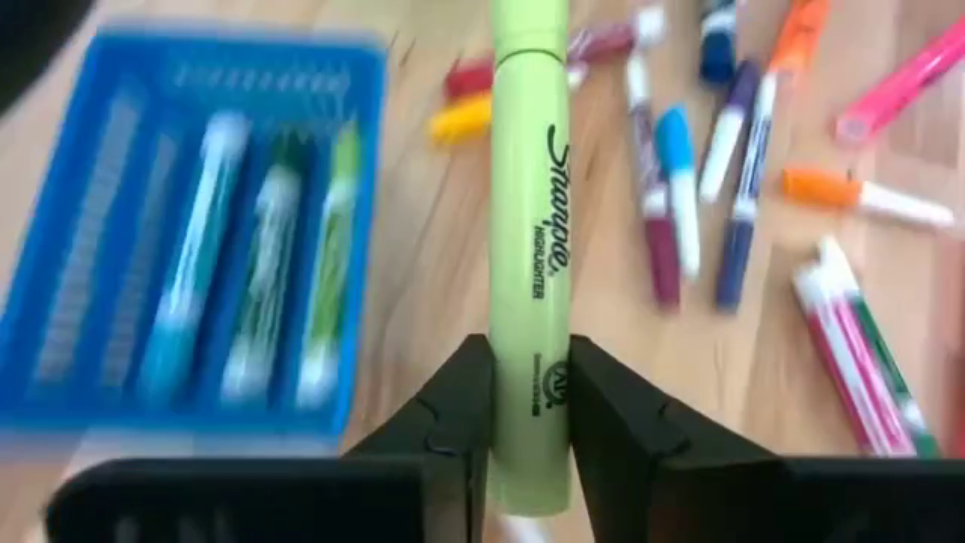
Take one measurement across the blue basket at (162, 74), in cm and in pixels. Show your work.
True size: about 11.4 cm
Edges: (31, 224), (367, 242)
Size in the image = sqrt((367 - 31)^2 + (242 - 224)^2) = 336 px
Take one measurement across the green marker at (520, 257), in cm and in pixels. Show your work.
True size: about 1.6 cm
Edges: (490, 257), (570, 257)
Size in the image = 570 - 490 = 80 px
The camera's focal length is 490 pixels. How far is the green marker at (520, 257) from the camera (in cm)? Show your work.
Depth = focal length * true size / size in the image = 490 * 1.6 / 80 = 9.8 cm
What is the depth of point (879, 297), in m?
0.24
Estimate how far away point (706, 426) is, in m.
0.07
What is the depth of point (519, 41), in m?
0.10
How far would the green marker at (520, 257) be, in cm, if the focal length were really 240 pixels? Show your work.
Depth = focal length * true size / size in the image = 240 * 1.6 / 80 = 4.8 cm
